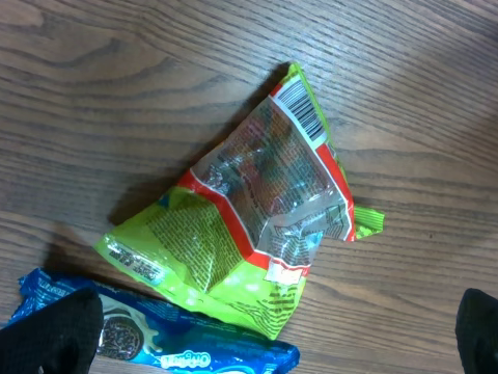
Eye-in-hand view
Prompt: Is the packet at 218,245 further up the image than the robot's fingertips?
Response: Yes.

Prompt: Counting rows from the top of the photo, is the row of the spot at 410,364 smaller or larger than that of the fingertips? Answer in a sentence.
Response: The row number is larger for the spot at 410,364.

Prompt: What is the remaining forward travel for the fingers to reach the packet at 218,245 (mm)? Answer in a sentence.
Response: Along the tool axis, the packet at 218,245 sits beyond the tool tip by 95 millimetres.

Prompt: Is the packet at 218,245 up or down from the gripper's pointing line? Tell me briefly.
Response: It's down.

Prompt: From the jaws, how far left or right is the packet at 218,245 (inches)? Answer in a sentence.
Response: With respect to the gripper tips, the lateral displacement of the packet at 218,245 is 1.3 inches to the left.

